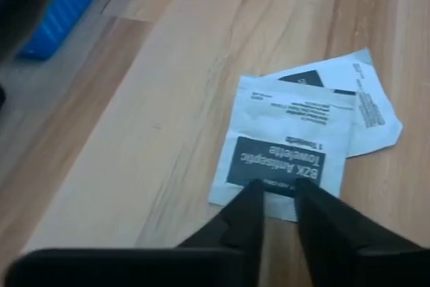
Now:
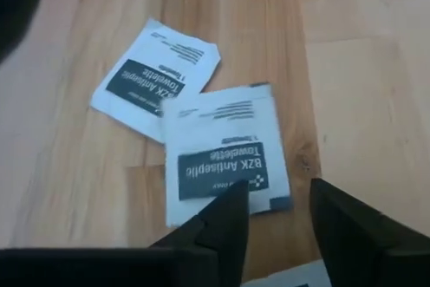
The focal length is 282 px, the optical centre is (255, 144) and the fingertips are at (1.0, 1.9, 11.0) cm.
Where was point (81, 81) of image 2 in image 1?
[232, 86]
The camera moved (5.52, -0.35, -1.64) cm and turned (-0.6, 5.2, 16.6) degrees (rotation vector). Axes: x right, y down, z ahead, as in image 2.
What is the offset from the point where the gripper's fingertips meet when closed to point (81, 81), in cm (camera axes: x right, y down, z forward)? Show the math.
Same point in image 1: (232, 86)
Lens distortion: small
Corrected for the turn = (232, 86) rotated by (0.6, -5.2, -16.6) degrees = (190, 95)
Parallax in x = 190 - 81 = 109 px
Pixels from centre = 190 - 255 = -65 px
Depth = (focal length * move right - pixels from centre * move ahead) / parallax = (282 * 5.52 - (-65) * (-1.64)) / 109 = (1556.64 - 106.6) / 109 = 1450.04 / 109 = 13.3 cm
Right of the camera = (x - centre x) * depth / focal length = (81 - 255) * 13.3 / 282 = -8.2 cm
Down from the camera = (y - centre y) * depth / focal length = (81 - 144) * 13.3 / 282 = -3.0 cm
From the fingertips = (right, down, depth) - fingertips = (-8.2, -3.0, 13.3) - (1.0, 1.9, 11.0) = (-9.2, -4.9, 2.3) cm
Between the fingers? no
